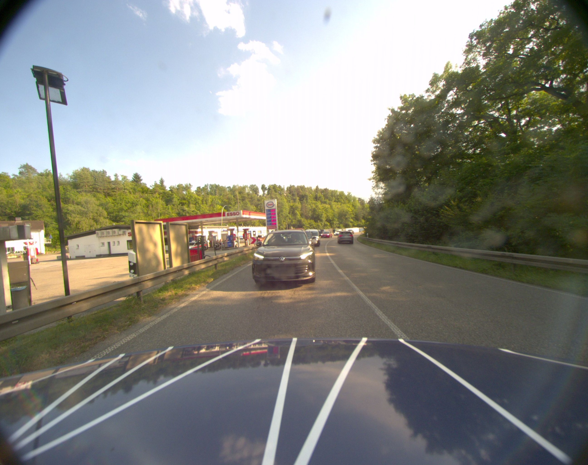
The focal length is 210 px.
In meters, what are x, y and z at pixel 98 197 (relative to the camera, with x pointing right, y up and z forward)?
(-72.26, 13.71, 75.71)

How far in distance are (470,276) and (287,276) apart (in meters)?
6.43

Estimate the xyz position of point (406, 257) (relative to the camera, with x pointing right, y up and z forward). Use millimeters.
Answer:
(6632, -1372, 12315)

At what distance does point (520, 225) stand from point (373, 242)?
13479mm

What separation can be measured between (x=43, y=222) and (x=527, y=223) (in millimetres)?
90940

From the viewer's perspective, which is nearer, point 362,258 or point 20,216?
point 362,258

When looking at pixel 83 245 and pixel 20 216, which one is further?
pixel 20 216

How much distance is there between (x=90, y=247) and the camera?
3361 centimetres

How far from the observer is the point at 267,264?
18.0 ft

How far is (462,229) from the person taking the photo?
11.4 metres

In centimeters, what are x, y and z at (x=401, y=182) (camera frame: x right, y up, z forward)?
(1244, 604, 2406)

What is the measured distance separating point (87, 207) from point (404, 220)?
85.9 meters

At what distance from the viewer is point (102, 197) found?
77.2 meters

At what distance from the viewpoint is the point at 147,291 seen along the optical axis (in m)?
4.65

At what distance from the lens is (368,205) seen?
101 feet

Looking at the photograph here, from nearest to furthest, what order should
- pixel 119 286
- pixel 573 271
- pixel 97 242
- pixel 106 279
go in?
1. pixel 573 271
2. pixel 119 286
3. pixel 106 279
4. pixel 97 242

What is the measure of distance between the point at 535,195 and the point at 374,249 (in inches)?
444

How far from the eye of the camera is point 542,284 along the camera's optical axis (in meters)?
5.34

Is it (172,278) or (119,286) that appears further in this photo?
(119,286)

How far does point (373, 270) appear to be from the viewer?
28.2 ft

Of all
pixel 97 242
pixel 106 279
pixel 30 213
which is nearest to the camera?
pixel 106 279

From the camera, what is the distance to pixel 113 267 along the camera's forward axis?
18.5m

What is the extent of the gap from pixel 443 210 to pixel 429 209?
2.76ft
